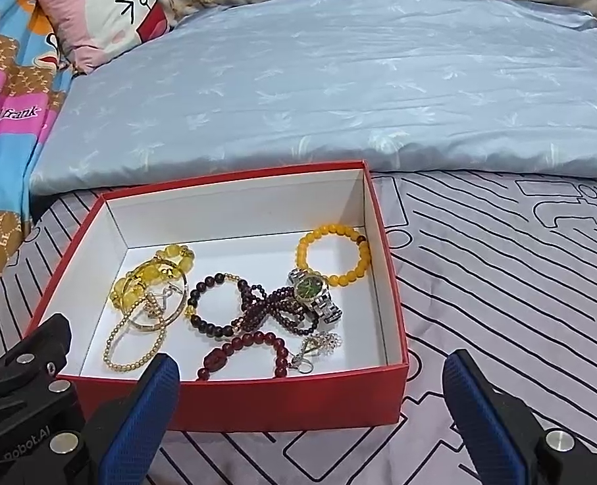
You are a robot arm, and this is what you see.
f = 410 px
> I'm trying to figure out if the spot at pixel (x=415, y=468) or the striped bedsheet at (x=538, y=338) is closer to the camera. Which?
spot at pixel (x=415, y=468)
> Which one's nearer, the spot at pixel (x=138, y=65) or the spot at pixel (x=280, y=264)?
spot at pixel (x=280, y=264)
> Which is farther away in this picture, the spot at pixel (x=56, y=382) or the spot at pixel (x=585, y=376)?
spot at pixel (x=585, y=376)
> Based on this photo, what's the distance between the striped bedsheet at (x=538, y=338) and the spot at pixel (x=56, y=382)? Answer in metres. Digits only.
0.275
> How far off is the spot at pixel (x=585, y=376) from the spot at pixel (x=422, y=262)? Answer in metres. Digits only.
0.153
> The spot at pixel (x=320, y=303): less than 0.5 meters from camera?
yep
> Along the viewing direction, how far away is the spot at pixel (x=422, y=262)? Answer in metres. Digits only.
0.308
